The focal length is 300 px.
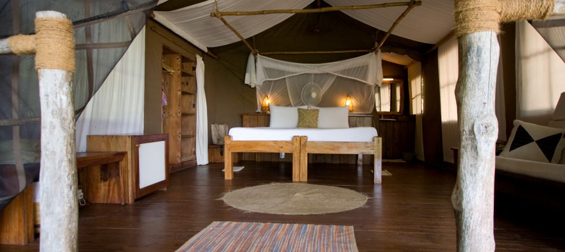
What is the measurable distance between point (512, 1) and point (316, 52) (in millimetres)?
4421

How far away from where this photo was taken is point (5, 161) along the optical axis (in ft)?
4.25

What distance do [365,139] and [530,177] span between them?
164cm

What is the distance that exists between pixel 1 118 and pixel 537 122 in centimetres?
397

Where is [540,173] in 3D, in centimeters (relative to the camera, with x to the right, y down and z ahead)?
(158, 29, 184)

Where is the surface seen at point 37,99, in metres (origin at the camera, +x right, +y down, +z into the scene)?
(-1.11, -0.12, 1.36)

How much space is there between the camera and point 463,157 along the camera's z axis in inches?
40.4

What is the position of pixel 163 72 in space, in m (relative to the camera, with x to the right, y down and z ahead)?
(-1.74, -0.78, 4.38)

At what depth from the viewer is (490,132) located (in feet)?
3.18

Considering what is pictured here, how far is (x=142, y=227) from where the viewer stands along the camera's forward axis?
1832 millimetres

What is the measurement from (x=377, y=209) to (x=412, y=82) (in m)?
4.72

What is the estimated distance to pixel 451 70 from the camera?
14.4 ft

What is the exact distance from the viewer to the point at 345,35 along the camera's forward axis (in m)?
5.92

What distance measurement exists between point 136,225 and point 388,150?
5.33 metres

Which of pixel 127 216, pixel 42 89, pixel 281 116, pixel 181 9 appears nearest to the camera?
pixel 42 89

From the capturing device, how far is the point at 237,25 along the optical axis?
4.43m

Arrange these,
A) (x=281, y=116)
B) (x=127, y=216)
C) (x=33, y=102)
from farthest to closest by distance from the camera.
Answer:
(x=281, y=116)
(x=127, y=216)
(x=33, y=102)

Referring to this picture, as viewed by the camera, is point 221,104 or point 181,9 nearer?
point 181,9

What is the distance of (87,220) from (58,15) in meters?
1.45

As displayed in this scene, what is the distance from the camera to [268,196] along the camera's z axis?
8.69 feet

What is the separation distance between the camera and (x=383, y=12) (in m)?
4.21

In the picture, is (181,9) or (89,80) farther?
(181,9)

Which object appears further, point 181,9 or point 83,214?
point 181,9
